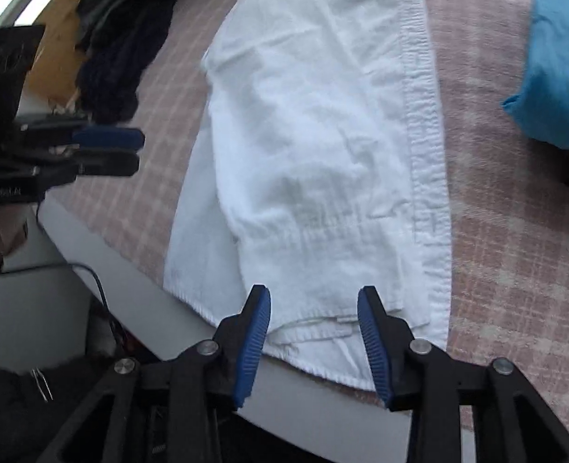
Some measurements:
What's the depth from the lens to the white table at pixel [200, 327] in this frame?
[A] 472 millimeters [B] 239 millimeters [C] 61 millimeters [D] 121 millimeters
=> [B] 239 millimeters
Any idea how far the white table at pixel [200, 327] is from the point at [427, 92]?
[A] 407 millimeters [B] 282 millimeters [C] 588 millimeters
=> [B] 282 millimeters
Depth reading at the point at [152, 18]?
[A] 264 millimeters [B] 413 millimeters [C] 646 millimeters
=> [B] 413 millimeters
